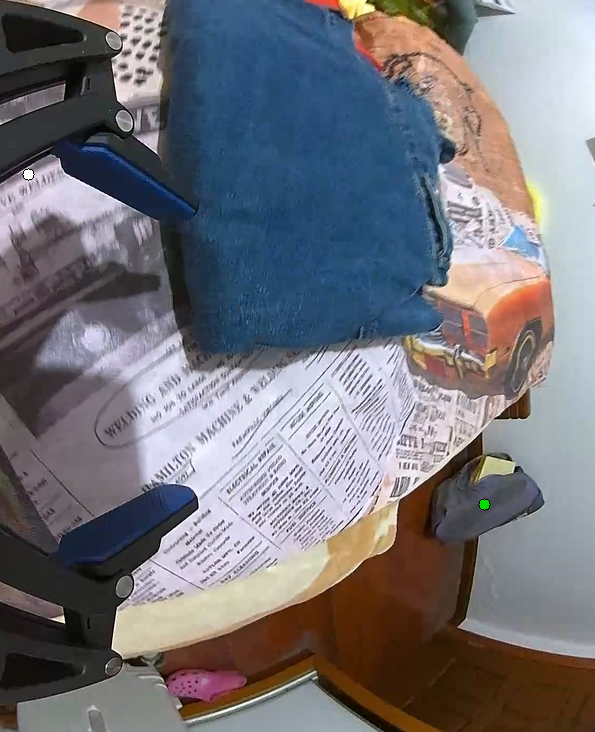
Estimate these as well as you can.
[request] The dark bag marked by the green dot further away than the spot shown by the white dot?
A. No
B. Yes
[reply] B
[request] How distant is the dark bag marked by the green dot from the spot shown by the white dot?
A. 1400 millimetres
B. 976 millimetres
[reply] A
